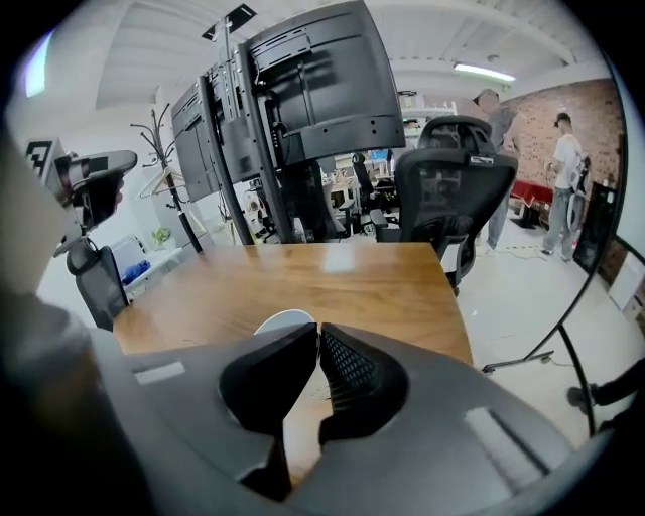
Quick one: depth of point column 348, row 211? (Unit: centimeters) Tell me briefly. I'd estimate 111.5 cm.
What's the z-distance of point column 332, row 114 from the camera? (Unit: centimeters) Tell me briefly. Around 37.7 cm.
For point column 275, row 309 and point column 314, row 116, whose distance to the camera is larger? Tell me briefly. My answer is point column 314, row 116.
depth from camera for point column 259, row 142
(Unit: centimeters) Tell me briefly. Roughly 37.3 cm from the viewpoint.
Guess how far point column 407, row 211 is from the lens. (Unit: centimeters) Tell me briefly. Roughly 49.1 cm from the viewpoint.
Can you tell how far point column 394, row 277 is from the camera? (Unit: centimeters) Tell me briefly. Around 26.6 cm.
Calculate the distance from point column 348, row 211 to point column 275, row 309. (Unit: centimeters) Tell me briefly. Roughly 99.7 cm.
